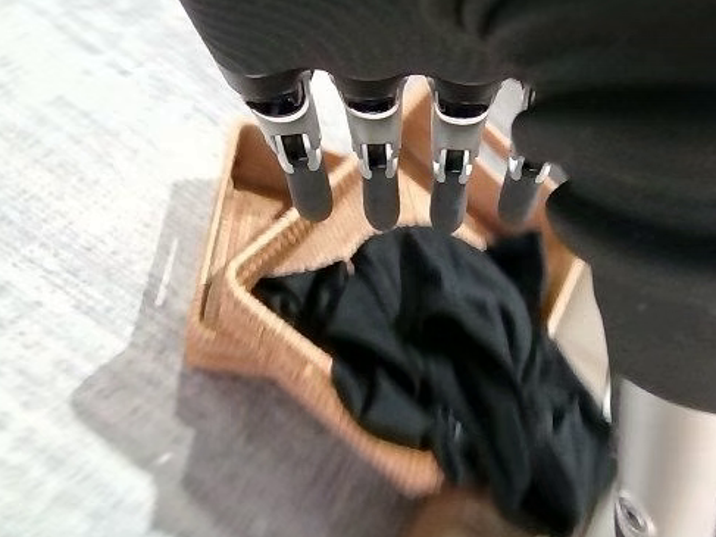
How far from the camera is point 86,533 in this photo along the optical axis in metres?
0.44

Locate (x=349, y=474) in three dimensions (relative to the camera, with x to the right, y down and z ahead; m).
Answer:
(-0.011, 0.252, 0.543)

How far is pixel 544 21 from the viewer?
57mm

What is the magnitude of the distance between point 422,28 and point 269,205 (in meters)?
0.60

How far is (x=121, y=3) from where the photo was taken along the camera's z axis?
713 millimetres

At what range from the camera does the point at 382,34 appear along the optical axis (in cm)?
8.0

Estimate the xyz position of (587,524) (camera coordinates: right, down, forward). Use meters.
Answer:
(0.191, 0.213, 0.348)

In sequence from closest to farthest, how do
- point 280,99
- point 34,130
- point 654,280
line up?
point 654,280 < point 280,99 < point 34,130

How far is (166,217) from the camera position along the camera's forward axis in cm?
60.3

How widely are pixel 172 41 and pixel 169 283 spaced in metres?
0.37

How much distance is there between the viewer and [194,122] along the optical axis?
2.220 feet

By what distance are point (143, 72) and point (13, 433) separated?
0.47 meters

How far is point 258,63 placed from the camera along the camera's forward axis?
9.7 cm

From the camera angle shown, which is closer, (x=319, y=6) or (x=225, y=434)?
(x=319, y=6)

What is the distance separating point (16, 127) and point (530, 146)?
0.67 m

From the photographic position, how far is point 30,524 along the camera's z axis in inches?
16.84

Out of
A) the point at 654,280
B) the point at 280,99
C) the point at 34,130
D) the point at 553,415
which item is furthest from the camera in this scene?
the point at 34,130

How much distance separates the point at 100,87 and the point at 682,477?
73.3cm

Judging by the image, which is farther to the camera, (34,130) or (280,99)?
(34,130)

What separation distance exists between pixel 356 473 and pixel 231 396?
176mm

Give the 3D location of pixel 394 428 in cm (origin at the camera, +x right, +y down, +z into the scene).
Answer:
(2.9, 12.7, 35.2)

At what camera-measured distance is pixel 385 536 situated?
1.726ft

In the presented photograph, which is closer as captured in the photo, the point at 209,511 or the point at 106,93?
the point at 209,511
